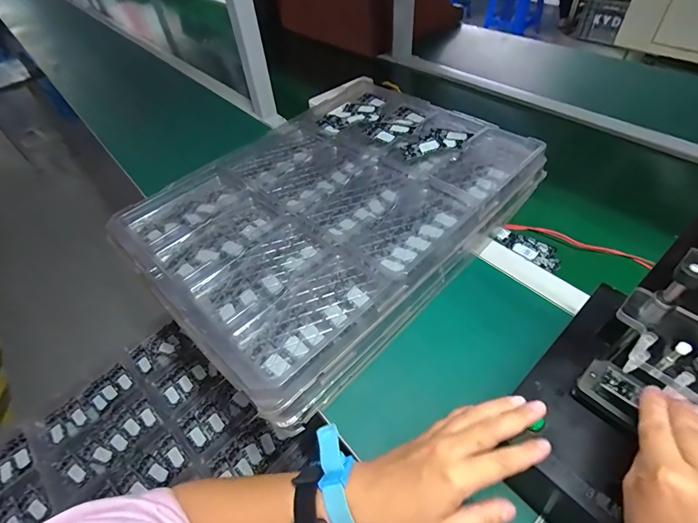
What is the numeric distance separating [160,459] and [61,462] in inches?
6.84

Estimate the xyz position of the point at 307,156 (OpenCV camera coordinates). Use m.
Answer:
(-0.072, -0.181, 0.640)

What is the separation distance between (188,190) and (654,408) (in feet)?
2.03

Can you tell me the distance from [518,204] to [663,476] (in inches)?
16.96

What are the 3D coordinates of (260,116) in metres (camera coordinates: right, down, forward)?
(-0.205, -0.335, 0.853)

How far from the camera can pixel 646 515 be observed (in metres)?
0.21

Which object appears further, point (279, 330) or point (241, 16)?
point (241, 16)

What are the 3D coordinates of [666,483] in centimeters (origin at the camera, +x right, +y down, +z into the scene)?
(17.7, 12.4, 20.6)

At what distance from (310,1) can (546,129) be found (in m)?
1.06

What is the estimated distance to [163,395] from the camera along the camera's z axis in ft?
2.22

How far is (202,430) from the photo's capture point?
0.63 meters

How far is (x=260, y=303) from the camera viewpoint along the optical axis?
0.42m

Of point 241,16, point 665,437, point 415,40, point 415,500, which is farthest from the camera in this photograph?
point 415,40

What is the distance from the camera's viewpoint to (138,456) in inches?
24.12

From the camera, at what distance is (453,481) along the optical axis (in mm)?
261

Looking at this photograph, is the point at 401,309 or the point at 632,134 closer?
the point at 401,309

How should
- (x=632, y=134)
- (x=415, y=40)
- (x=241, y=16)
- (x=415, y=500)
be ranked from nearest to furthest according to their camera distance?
(x=415, y=500) < (x=241, y=16) < (x=632, y=134) < (x=415, y=40)

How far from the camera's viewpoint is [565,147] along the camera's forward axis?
3.305ft

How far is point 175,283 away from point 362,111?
0.48 meters

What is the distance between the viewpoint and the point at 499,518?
0.27 metres

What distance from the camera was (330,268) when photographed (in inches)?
17.88

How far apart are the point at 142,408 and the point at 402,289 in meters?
0.55

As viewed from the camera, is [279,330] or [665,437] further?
[279,330]
